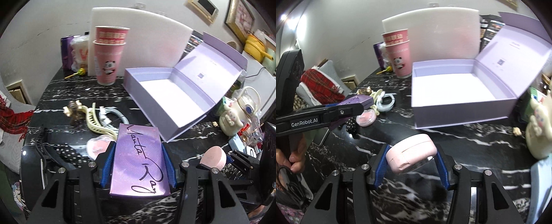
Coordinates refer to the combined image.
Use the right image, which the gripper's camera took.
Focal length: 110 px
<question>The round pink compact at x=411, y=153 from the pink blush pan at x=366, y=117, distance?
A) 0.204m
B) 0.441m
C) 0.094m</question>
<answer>A</answer>
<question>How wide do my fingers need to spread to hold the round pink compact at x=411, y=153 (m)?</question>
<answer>0.022m.</answer>
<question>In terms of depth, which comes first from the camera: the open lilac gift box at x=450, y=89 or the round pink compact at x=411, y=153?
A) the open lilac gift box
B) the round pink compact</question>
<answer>B</answer>
